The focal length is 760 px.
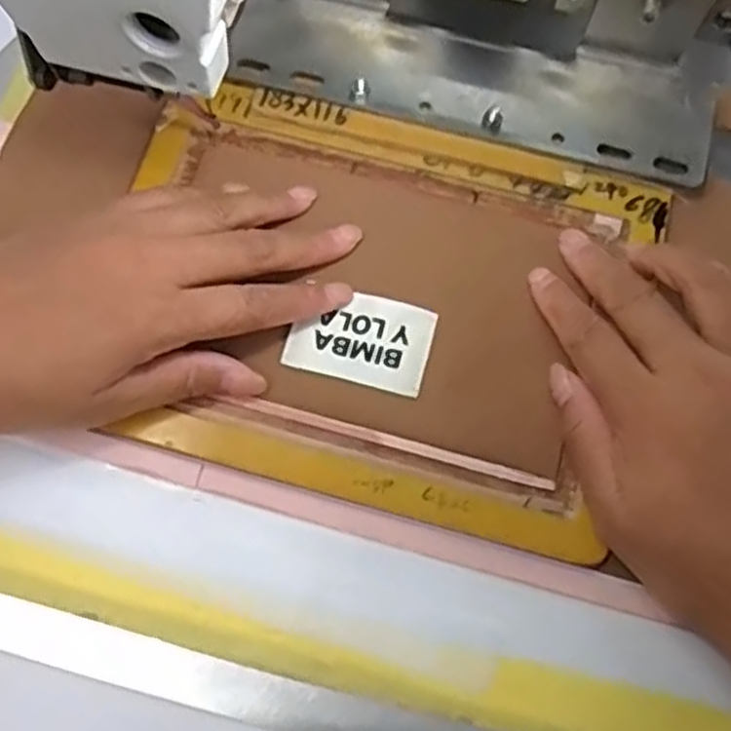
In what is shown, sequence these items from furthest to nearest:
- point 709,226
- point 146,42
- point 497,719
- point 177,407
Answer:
1. point 709,226
2. point 177,407
3. point 497,719
4. point 146,42

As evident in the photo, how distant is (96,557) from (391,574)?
11.4 centimetres

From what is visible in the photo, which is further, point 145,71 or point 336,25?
point 336,25

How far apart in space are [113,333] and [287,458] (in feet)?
0.268

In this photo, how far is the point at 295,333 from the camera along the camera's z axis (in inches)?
12.41

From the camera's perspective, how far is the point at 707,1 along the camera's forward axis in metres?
0.309

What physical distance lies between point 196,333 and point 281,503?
0.074 metres

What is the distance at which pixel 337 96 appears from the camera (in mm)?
339

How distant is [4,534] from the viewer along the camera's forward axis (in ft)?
0.967

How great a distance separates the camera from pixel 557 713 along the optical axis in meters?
0.272

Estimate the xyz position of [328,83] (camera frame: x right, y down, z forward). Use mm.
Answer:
(-17, -127, 341)

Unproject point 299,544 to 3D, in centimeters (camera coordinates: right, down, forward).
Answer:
(-2.5, 6.9, 29.2)

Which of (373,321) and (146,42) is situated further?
(373,321)

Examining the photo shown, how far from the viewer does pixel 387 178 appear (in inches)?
13.37

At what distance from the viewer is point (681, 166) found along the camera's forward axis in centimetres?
32.8

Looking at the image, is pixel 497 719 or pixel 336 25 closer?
pixel 497 719

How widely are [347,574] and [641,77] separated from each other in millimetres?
254

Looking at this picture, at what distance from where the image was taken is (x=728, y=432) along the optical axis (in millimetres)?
253

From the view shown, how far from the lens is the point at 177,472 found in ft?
0.981

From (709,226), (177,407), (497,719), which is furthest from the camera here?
(709,226)

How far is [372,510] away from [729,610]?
0.128 meters

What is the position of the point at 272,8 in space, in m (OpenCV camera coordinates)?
(-0.044, -0.168, 0.355)

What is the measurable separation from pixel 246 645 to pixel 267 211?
17.3 centimetres
